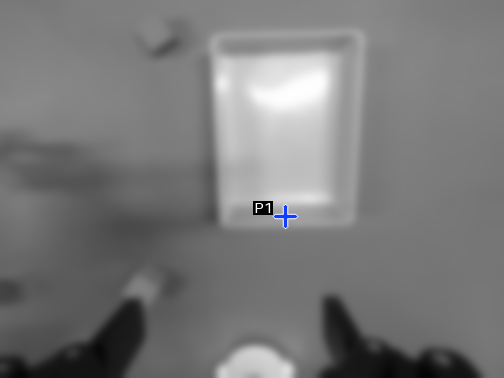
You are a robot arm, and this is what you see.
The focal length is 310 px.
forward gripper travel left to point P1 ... 0.414m
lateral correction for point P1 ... right: 0.075m
